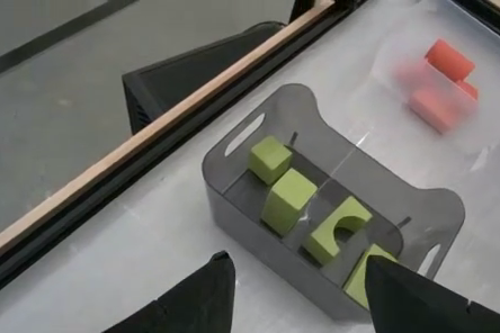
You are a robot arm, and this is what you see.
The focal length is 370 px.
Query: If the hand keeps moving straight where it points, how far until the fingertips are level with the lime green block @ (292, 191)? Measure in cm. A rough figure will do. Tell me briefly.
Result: Close to 19 centimeters.
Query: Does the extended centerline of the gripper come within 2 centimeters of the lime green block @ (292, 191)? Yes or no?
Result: No
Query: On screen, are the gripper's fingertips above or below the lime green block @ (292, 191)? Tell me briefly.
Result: In the camera image, the gripper's fingertips are below the lime green block @ (292, 191).
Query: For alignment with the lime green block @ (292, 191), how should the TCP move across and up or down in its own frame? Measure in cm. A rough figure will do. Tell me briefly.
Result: You'd move 1 centimeter to the right and 4 centimeters down.
